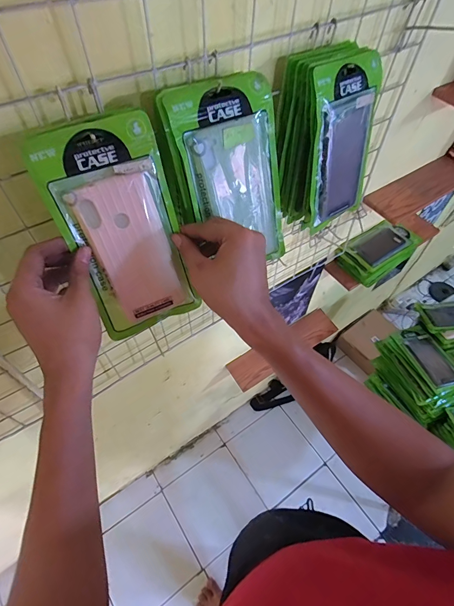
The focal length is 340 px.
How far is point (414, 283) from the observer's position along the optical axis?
1.98m

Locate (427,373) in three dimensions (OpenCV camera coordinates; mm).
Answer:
(543, 191, 919)

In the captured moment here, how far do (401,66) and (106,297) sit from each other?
1.905ft

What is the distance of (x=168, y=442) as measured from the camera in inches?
51.02

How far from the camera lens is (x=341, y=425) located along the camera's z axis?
0.33 metres

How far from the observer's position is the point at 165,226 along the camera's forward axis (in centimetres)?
35.6

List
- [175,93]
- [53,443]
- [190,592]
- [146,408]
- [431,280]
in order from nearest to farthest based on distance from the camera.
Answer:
1. [53,443]
2. [175,93]
3. [146,408]
4. [190,592]
5. [431,280]

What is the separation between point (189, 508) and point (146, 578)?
24.5cm

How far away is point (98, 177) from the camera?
31.6cm

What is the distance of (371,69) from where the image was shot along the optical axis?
1.338 feet

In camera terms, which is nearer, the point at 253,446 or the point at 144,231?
the point at 144,231

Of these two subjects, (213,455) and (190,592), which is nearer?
(190,592)

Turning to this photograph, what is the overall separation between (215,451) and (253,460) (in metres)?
0.16

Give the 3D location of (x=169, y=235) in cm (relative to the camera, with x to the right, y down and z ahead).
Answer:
(-6.1, -7.2, 36.0)

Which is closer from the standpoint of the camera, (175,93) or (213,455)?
(175,93)

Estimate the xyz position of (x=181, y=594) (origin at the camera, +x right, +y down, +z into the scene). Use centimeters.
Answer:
(-15.0, 97.0, 113.0)

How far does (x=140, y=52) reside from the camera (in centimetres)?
31.7

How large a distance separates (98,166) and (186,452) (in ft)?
4.33

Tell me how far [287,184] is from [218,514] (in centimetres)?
123.0

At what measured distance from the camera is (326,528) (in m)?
0.52

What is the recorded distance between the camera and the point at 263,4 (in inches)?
13.87

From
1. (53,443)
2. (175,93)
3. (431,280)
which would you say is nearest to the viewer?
(53,443)

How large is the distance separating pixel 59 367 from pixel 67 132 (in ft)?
0.67
